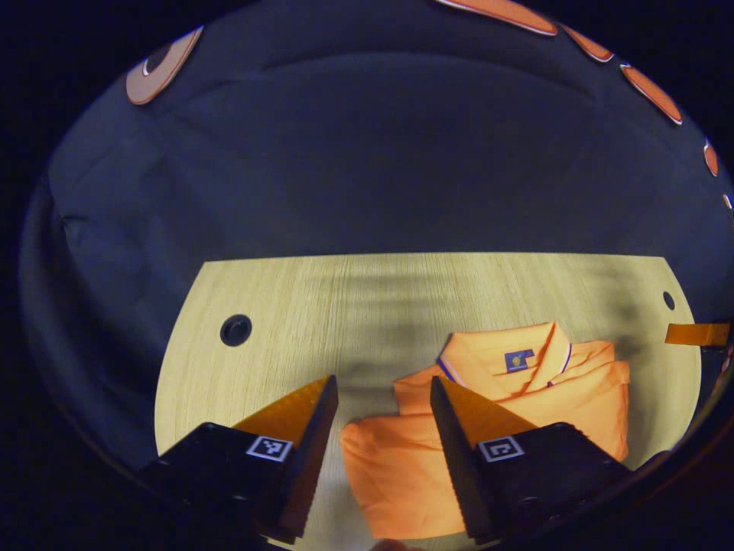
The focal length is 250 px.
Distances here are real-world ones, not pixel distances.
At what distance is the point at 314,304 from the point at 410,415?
8.31 inches

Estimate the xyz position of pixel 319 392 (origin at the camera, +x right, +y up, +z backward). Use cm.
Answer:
(-2.7, -7.2, -11.8)

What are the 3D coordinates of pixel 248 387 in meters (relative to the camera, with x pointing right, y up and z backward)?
(-0.165, -0.170, -0.271)

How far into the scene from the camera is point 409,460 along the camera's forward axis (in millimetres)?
187

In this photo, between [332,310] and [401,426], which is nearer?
[401,426]

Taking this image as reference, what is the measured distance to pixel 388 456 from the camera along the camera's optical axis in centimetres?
19.3

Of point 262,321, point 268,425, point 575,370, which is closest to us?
point 268,425

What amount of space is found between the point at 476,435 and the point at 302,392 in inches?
3.57

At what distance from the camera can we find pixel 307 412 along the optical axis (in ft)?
0.297

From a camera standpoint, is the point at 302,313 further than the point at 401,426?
Yes

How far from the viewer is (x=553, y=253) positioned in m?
0.340

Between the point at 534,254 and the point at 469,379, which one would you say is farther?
the point at 534,254

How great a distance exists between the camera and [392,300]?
0.328 m

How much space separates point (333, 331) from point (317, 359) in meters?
0.046

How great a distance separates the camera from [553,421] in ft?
0.566

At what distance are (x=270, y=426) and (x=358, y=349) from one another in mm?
222

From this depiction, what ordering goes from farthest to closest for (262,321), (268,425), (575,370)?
(262,321) → (575,370) → (268,425)

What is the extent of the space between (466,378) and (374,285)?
19.0 centimetres

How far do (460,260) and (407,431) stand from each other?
0.282 m

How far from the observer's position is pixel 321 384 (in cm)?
13.1

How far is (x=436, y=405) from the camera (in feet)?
0.387

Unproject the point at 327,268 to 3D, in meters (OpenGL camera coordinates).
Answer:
(-0.062, 0.013, -0.381)

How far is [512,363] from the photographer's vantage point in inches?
9.51
